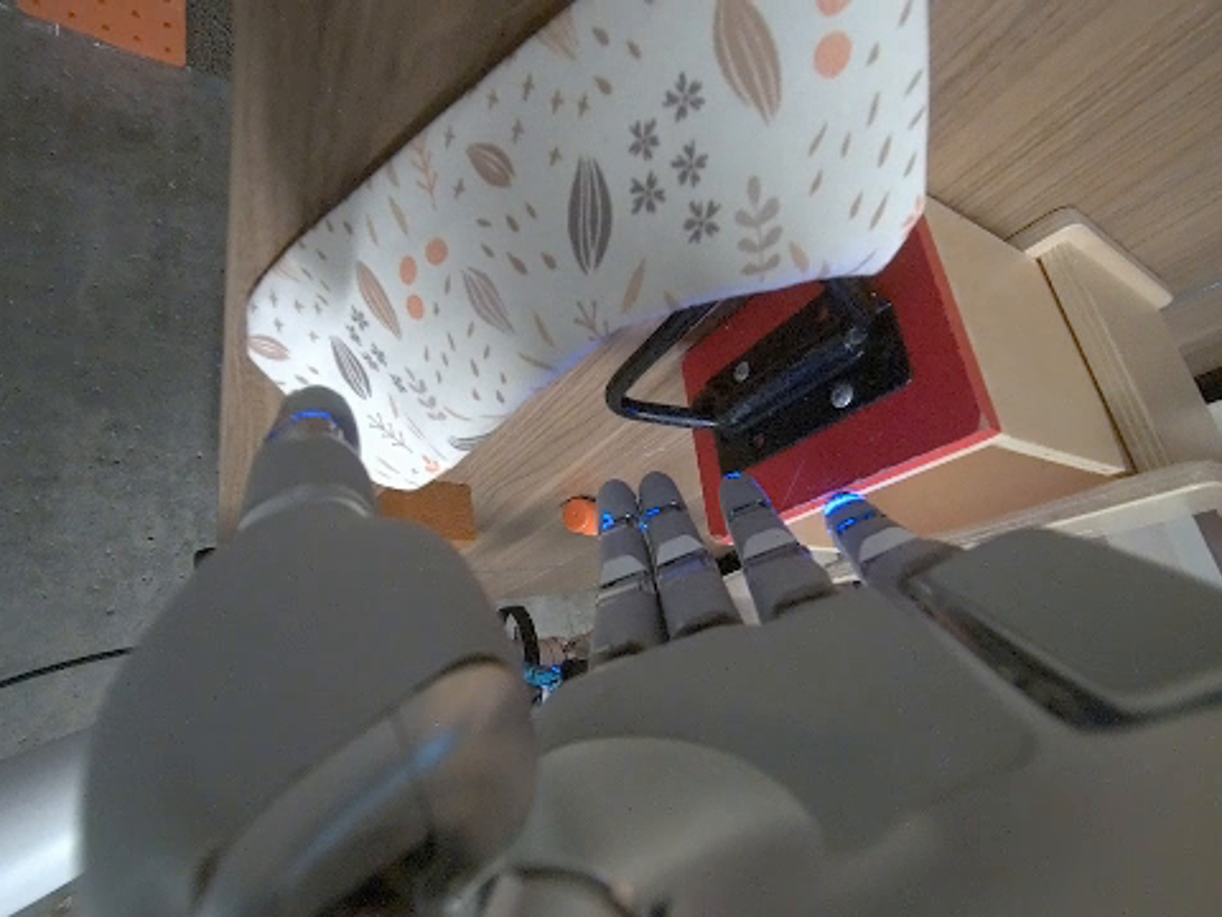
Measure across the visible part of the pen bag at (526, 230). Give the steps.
Actual size: about 19.1 cm
Opposite edges: (252, 359), (928, 42)
Apparent size = sqrt((928 - 252)^2 + (359 - 42)^2) = 747 px
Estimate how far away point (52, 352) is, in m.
0.725
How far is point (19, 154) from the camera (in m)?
0.761
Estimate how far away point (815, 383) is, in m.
0.206
